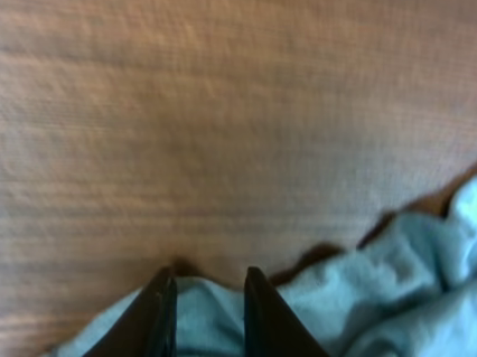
camera to the blue cloth at [452, 289] distance pls
Use centimeters. No need to be exact. Digits only. 12
How should I move — left/right, up/down — so the gripper aims at the blue cloth at [452, 289]? Use centimeters. No need to be exact. Digits only. Positive means right and down. [8, 2]
